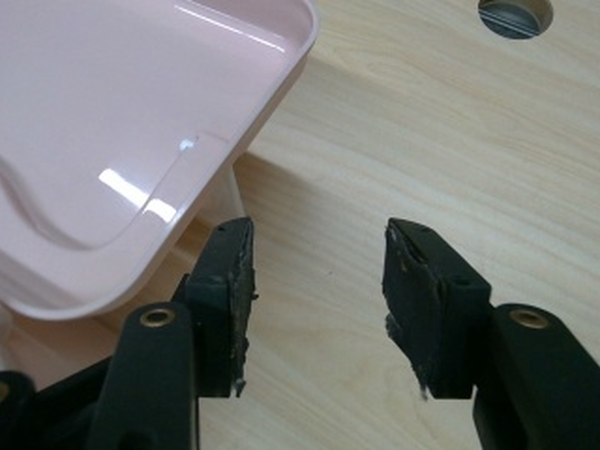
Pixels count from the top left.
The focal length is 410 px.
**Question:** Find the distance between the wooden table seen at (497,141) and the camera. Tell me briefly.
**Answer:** Looks like 257 millimeters.

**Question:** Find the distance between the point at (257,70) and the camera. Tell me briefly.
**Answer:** Looks like 178 millimeters.

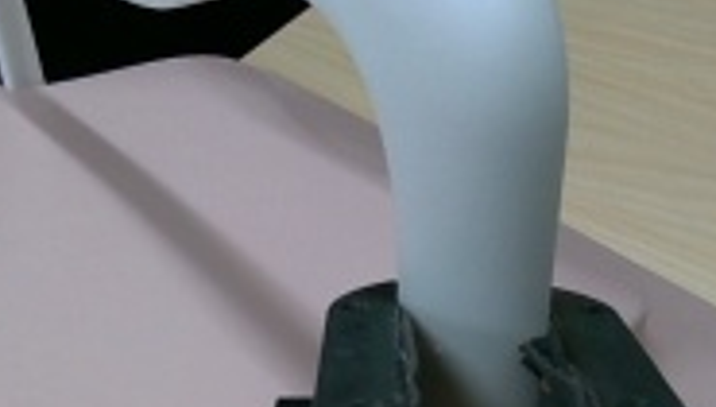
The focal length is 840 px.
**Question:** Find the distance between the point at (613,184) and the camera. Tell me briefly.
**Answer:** Looks like 401 millimeters.

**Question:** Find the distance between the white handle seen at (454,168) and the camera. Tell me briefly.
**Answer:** Looks like 84 millimeters.

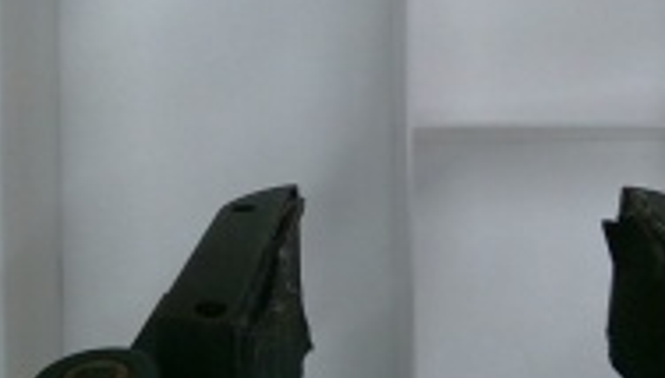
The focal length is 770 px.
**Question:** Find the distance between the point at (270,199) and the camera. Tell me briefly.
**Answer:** Looks like 106 millimeters.

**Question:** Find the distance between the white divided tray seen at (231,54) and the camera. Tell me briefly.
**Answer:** Looks like 174 millimeters.

